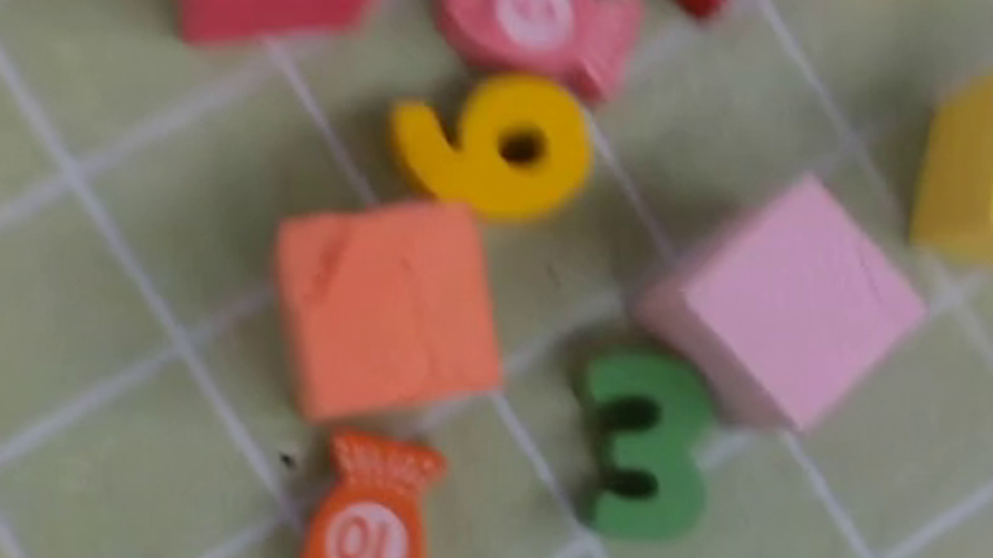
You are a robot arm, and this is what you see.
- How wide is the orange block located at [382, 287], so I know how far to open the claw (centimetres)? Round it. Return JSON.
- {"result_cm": 4}
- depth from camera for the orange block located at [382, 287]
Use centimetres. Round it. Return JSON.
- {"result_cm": 29}
